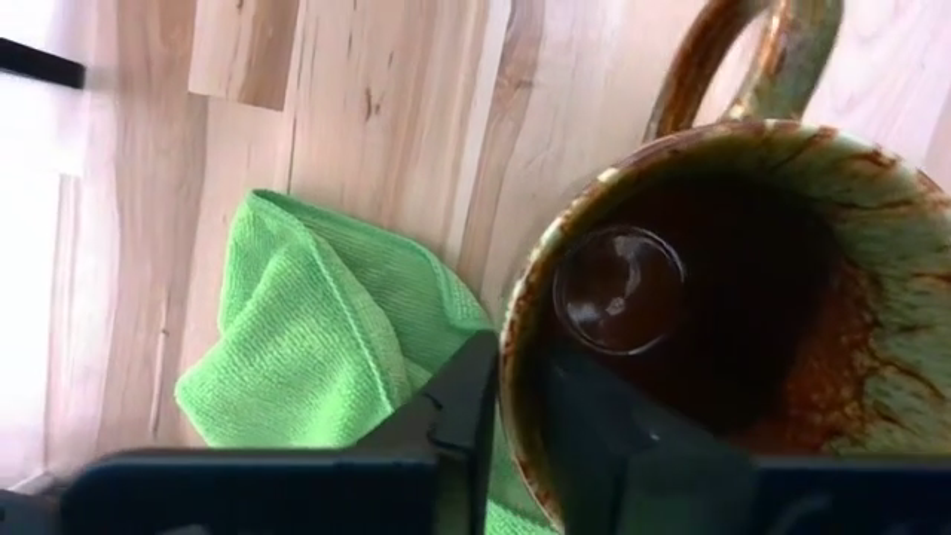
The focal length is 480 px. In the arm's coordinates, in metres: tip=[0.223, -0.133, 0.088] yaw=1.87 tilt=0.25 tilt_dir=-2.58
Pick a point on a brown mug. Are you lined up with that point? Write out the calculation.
Brown mug: at (699, 303)
Where the gripper would land: (523, 355)
Gap right in the image ≈ 0.057 m
Gap up in the image ≈ 0.003 m
Image right, in the arm's axes = (cos(yaw), sin(yaw)) = (cos(1.87), sin(1.87)) = (-0.295, 0.956)
Image up, in the arm's axes = (-sin(yaw), cos(yaw)) = (-0.956, -0.295)
Move = gap right * image right + gap up * image up = 0.057 * (-0.295, 0.956) + 0.003 * (-0.956, -0.295) = (-0.020, 0.054) m
Target = tip + move = (0.223, -0.133) + (-0.020, 0.054) = (0.203, -0.079) m
Distance to move = sqrt((-0.020)^2 + 0.054^2) = 0.058 m
Lined up (within 0.02 m)? 0.058 >= 0.02, so no
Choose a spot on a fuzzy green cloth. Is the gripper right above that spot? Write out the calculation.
Fuzzy green cloth: at (309, 342)
Where the gripper would land: (523, 355)
Gap right in the image ≈ -0.079 m
Gap up in the image ≈ -0.016 m, after correcting for the viewing angle (in raw pixels, the point is above the landing spot)
Image right, in the arm's axes = (cos(yaw), sin(yaw)) = (cos(1.87), sin(1.87)) = (-0.295, 0.956)
Image up, in the arm's axes = (-sin(yaw), cos(yaw)) = (-0.956, -0.295)
Move = gap right * image right + gap up * image up = -0.079 * (-0.295, 0.956) + (-0.016) * (-0.956, -0.295) = (0.039, -0.071) m
Target = tip + move = (0.223, -0.133) + (0.039, -0.071) = (0.262, -0.204) m
Distance to move = sqrt(0.039^2 + (-0.071)^2) = 0.081 m
Lined up (within 0.02 m)? 0.081 >= 0.02, so no
